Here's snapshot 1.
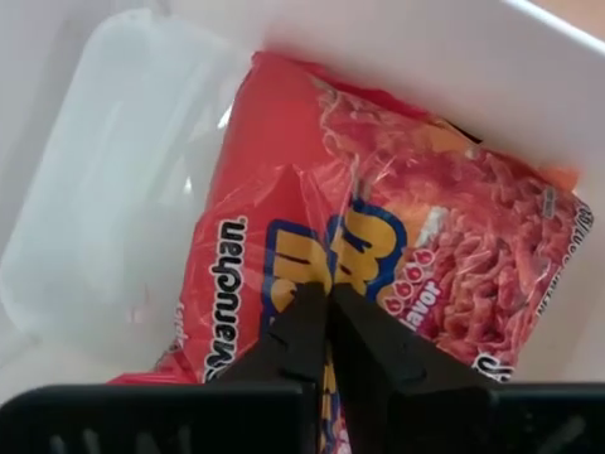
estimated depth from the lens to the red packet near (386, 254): 108 millimeters
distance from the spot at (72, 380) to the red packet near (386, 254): 119 millimeters
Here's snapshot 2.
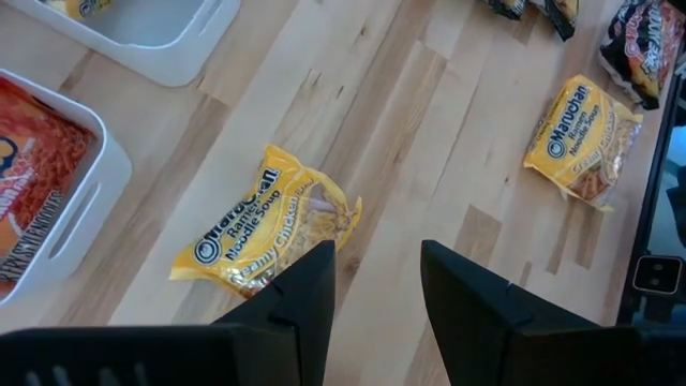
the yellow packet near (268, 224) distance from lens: 293 millimeters
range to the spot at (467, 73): 408 millimeters
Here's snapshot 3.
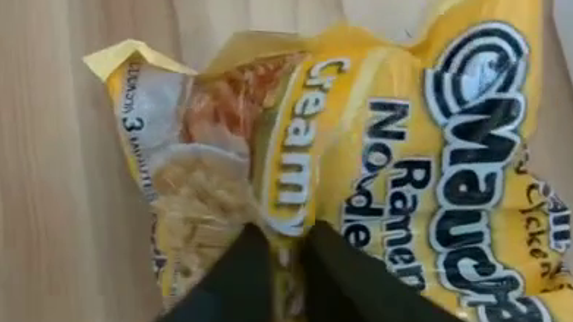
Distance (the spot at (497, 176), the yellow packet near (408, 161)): 20 millimeters
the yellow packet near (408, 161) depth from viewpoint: 95 millimeters
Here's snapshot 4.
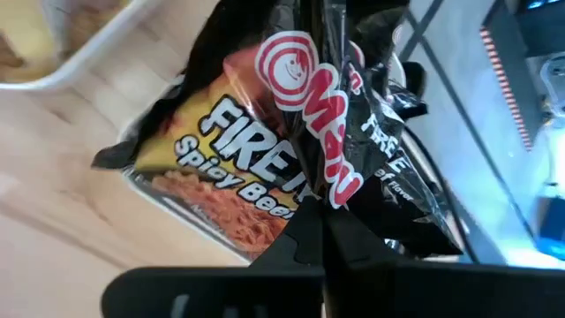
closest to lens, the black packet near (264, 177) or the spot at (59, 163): the black packet near (264, 177)
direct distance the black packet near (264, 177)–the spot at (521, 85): 3282 millimeters
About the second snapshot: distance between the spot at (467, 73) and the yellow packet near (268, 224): 293 millimeters
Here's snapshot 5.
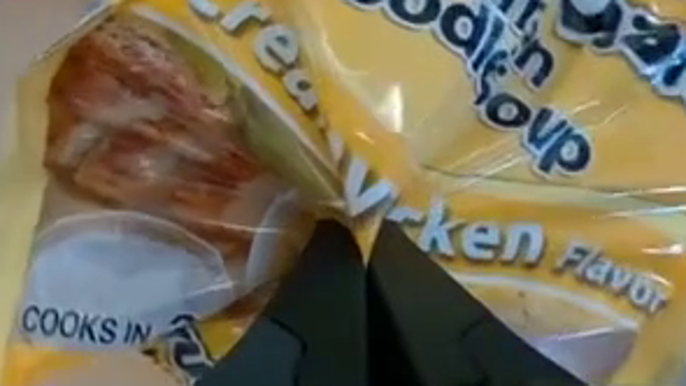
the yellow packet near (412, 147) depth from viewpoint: 113 millimeters
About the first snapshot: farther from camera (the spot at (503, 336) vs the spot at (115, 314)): the spot at (115, 314)
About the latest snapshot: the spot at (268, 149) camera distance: 110 millimeters
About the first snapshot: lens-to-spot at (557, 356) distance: 162 millimeters
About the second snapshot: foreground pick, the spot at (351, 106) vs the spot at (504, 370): the spot at (504, 370)
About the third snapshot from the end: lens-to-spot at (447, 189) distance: 99 millimeters
